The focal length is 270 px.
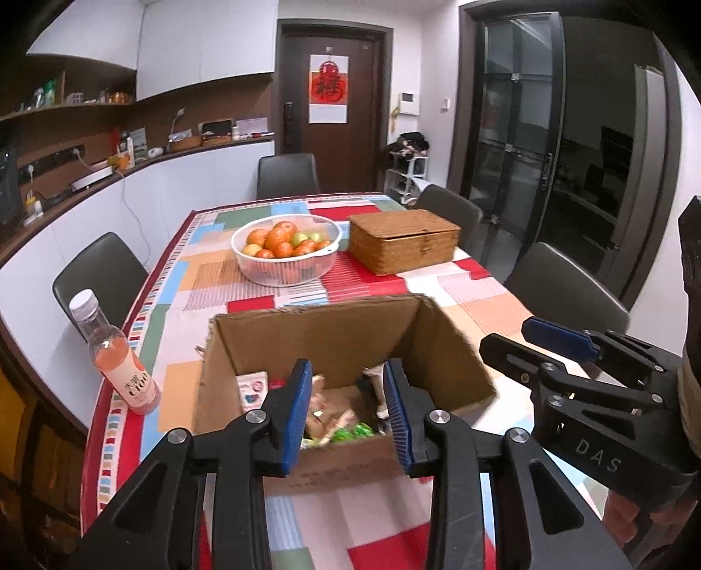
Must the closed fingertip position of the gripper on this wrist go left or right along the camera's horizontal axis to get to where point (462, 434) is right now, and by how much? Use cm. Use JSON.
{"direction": "right", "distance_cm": 3.5}

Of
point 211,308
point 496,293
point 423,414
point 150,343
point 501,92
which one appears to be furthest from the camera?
point 501,92

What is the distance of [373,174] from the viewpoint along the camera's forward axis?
2.325m

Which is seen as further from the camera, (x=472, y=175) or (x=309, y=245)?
(x=472, y=175)

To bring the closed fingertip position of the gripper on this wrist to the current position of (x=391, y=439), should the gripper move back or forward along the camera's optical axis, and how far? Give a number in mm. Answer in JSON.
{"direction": "forward", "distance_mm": 34}

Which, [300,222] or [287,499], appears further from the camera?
[300,222]

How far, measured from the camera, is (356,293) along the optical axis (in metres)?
0.538

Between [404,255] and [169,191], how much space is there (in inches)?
72.27

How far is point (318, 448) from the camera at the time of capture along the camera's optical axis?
0.499ft

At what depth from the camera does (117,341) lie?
24.4cm

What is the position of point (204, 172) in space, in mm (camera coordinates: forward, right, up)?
(1562, -1008, 889)

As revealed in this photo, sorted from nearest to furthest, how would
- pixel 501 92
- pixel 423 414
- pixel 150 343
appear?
pixel 423 414, pixel 150 343, pixel 501 92

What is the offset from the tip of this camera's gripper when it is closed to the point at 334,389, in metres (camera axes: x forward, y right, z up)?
(0.218, -0.017, -0.087)

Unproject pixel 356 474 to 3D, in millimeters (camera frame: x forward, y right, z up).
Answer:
(209, 9, -161)

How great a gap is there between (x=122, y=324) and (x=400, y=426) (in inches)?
34.70

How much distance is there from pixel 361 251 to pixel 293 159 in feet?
4.124

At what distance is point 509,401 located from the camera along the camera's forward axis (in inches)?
13.22

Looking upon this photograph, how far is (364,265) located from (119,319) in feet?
2.457

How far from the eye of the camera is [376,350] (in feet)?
1.065

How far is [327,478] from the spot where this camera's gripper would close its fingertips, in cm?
14.4

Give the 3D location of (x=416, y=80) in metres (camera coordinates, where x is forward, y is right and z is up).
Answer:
(1.756, 0.611, 1.934)

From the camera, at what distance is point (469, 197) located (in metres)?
1.800

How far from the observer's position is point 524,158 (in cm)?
117.5

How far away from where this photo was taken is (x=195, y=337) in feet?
1.387

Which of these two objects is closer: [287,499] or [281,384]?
[287,499]

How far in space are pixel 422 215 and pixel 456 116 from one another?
1481 mm

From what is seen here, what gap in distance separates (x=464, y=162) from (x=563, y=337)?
2.001 metres
